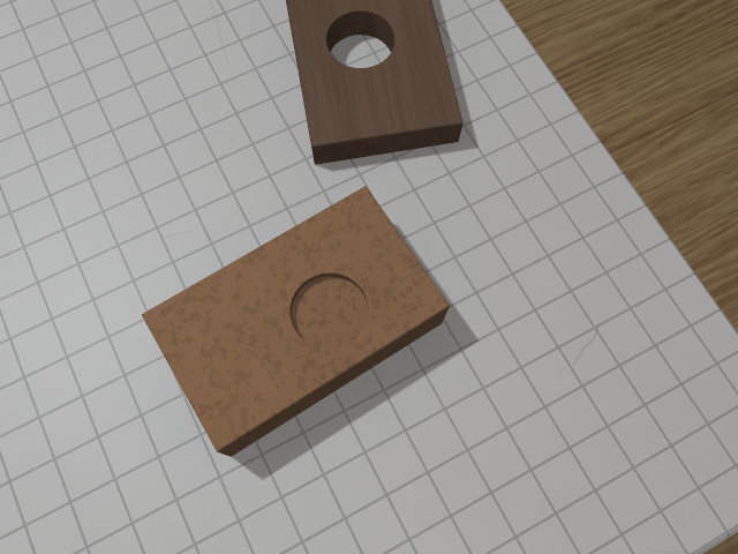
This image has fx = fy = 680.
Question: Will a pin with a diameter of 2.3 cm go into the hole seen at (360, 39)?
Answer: Yes

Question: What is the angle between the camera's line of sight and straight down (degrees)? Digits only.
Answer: 19

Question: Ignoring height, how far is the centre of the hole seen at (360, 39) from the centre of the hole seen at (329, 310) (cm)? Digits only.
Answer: 14.5

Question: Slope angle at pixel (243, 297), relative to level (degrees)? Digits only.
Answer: 0

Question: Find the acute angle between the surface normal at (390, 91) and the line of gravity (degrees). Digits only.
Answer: 0

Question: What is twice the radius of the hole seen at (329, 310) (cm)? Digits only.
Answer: 3.3

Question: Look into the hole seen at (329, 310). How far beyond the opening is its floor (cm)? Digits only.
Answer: 0.5

